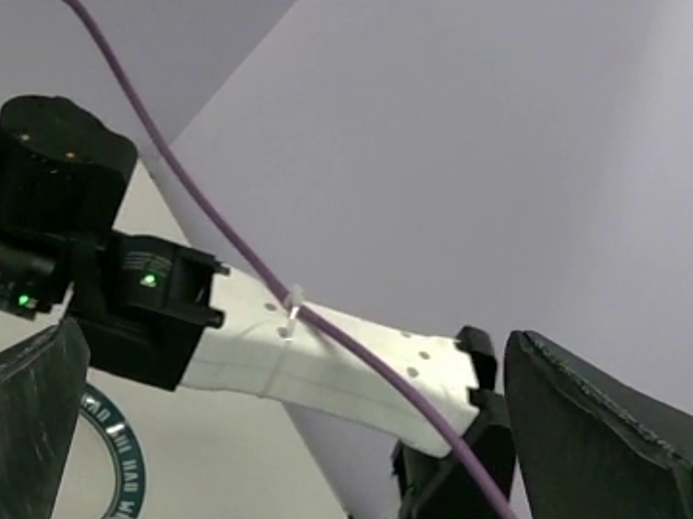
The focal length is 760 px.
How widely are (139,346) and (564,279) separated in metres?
0.614

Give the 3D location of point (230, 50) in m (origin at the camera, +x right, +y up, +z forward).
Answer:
(-0.170, 0.305, 1.092)

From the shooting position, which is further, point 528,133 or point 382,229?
point 382,229

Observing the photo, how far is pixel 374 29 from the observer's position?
1022mm

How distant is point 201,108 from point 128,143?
0.806 meters

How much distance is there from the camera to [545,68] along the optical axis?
905 millimetres

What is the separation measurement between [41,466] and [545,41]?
2.896ft

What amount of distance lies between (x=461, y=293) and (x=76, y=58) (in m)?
0.570

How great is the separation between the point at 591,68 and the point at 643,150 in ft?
0.376

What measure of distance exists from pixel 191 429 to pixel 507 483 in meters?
0.489

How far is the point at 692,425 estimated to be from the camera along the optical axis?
9.5cm

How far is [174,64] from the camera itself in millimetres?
1049

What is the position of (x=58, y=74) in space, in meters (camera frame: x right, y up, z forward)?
(-0.365, 0.236, 0.940)

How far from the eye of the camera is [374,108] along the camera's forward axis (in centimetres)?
102.3

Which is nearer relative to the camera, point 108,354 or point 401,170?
point 108,354

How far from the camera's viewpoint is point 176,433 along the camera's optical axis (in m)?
0.859

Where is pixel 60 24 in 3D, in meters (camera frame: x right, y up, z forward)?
(-0.338, 0.279, 0.875)

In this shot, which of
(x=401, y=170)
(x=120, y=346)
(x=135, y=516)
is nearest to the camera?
(x=120, y=346)

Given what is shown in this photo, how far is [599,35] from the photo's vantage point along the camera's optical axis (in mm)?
874

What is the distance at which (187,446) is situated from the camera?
85.8cm

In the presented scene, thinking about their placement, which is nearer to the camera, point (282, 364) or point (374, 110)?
point (282, 364)

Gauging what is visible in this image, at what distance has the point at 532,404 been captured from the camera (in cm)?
13.1

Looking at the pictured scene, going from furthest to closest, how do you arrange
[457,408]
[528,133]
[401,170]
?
[401,170] > [528,133] > [457,408]
